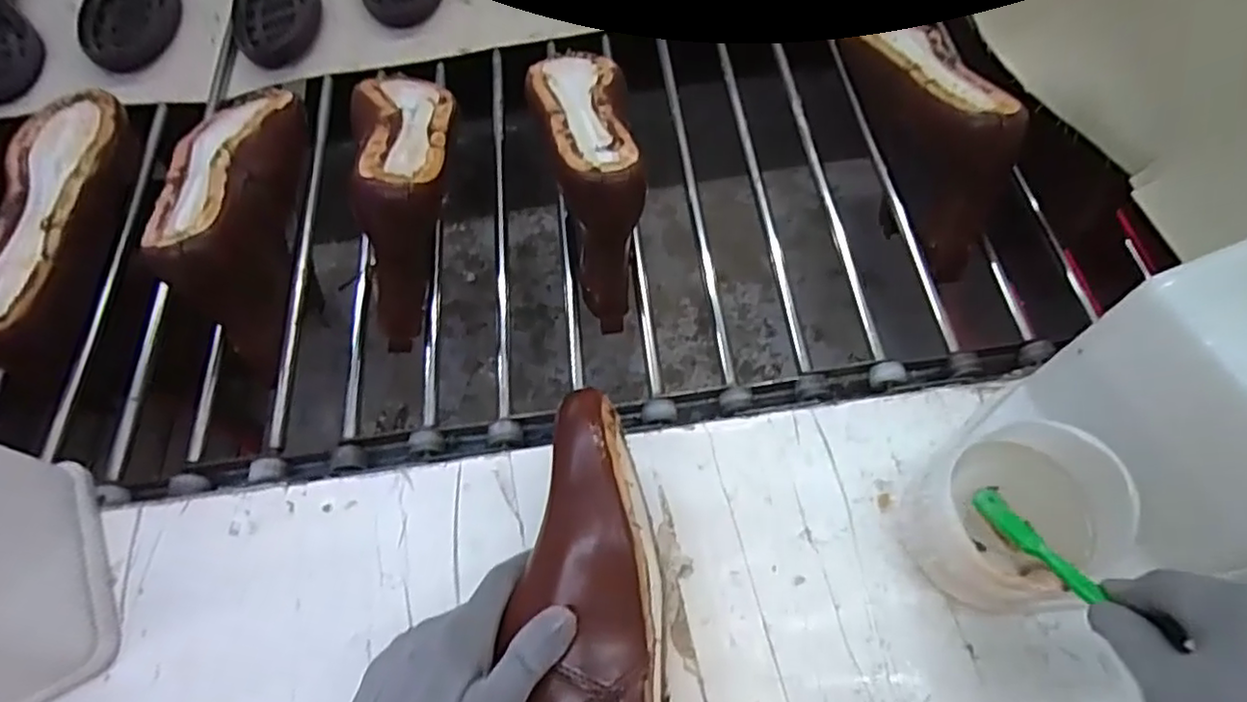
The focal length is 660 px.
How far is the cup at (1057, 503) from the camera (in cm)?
37.8
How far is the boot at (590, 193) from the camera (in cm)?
55.2
